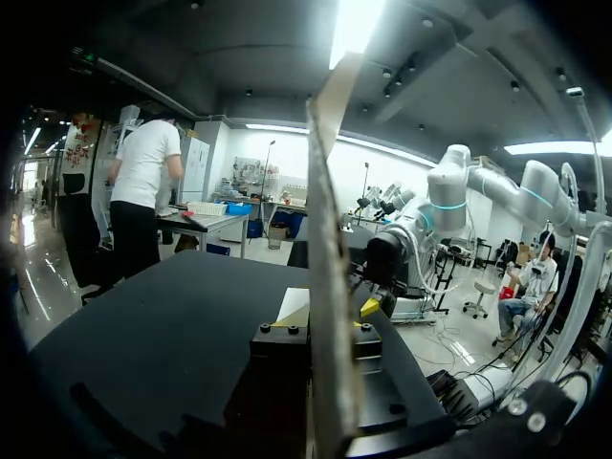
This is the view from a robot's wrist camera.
Comparing point [193, 247] with point [160, 282], the object at greater depth is point [193, 247].
The estimated depth of point [353, 145] from the camera is 4.50 meters.
The Euclidean distance from point [353, 145] to point [434, 214] measures 4.61 meters.
